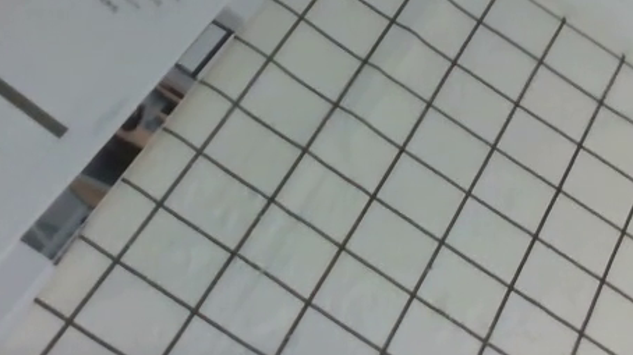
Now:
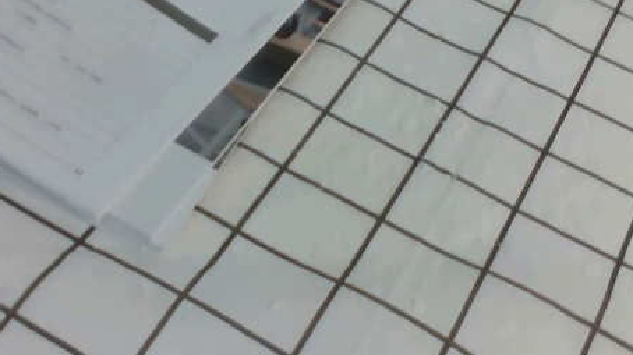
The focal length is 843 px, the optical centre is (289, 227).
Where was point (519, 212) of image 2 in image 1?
[310, 305]
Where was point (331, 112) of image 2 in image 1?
[164, 204]
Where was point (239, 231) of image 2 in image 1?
[71, 322]
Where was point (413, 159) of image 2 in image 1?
[230, 253]
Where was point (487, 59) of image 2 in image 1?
[308, 152]
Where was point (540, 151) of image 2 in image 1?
[338, 246]
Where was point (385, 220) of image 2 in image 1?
[198, 313]
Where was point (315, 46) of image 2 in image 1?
[159, 135]
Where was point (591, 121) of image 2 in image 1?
[386, 218]
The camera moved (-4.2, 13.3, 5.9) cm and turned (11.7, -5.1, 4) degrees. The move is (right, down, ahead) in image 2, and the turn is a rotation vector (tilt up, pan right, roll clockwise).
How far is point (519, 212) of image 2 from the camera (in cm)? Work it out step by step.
Match in image 1: (310, 305)
Lens distortion: small
Without the rotation = (310, 305) rotated by (-11.7, 5.1, -4) degrees = (400, 481)
Parallax in y = 481 - 212 = 269 px
Pixels from centre = 481 - 227 = 254 px
Depth = (focal length × move down - pixels from centre × move ahead) / parallax = (843 × 13.3 - 254 × 5.9) / 269 = (11211.9 - 1498.6) / 269 = 9713.3 / 269 = 36.1 cm
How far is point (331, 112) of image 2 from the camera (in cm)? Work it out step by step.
Match in image 1: (164, 204)
Lens distortion: small
Without the rotation = (164, 204) rotated by (-11.7, 5.1, -4) degrees = (243, 383)
Parallax in y = 383 - 112 = 271 px
Pixels from centre = 383 - 227 = 156 px
Depth = (focal length × move down - pixels from centre × move ahead) / parallax = (843 × 13.3 - 156 × 5.9) / 271 = (11211.9 - 920.4) / 271 = 10291.5 / 271 = 38.0 cm
